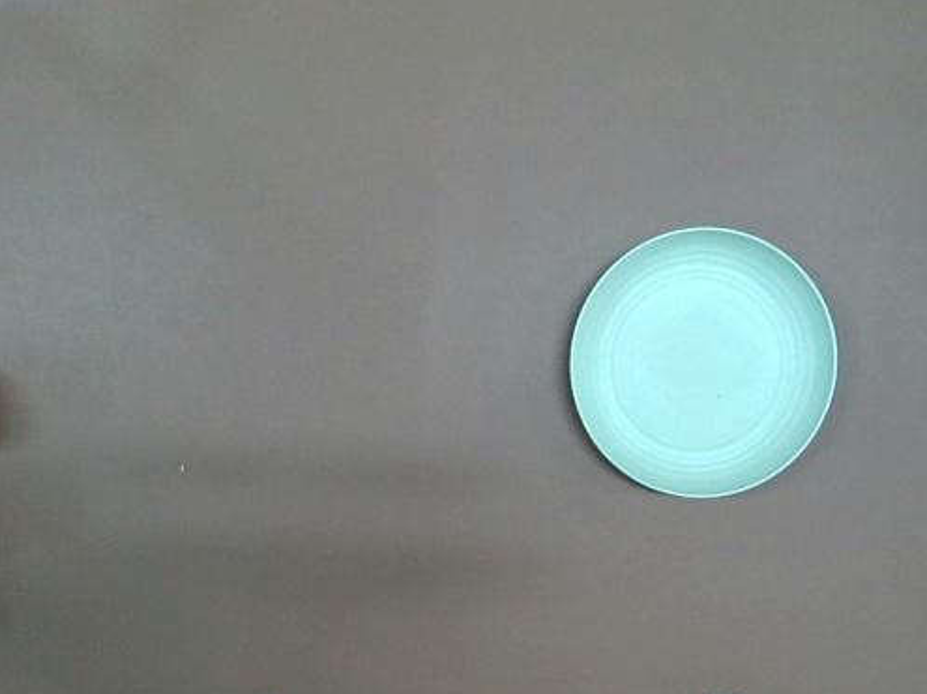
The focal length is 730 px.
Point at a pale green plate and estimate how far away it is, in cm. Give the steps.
Location: (706, 341)
Endpoints: (703, 229), (703, 496)
Size in pixels = 496 - 229 = 267 px
Real size: about 22.3 cm
Distance = focal length * real size / size in pixels = 730 * 22.3 / 267 = 61.0 cm
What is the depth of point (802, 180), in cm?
60.3
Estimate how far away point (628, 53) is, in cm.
59.1
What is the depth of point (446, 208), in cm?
60.4
